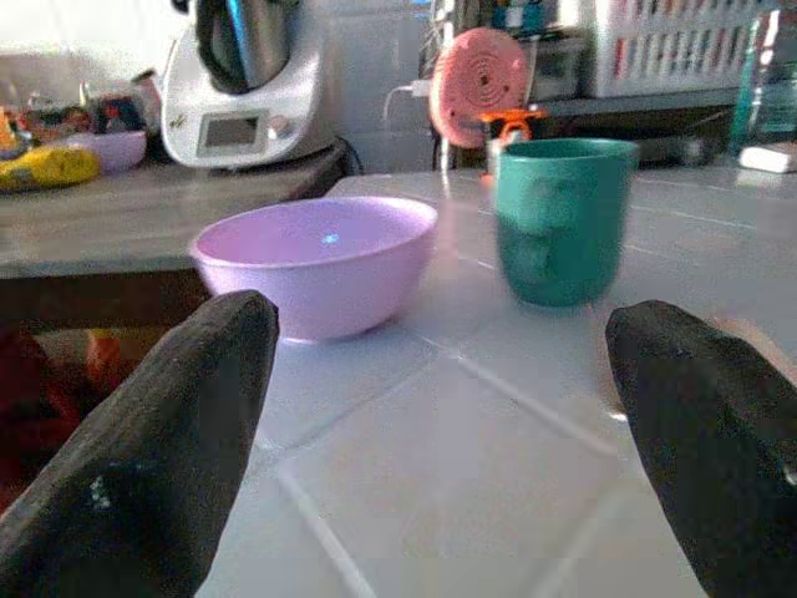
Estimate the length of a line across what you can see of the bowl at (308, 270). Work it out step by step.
True size ≈ 12.7 cm
Endpoints: (210, 287), (431, 250)
Apparent size = √((431 − 210)² + (287 − 250)²) = 224 px
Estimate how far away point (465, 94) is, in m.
0.706
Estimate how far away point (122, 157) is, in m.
0.990
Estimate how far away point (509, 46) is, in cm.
70.0
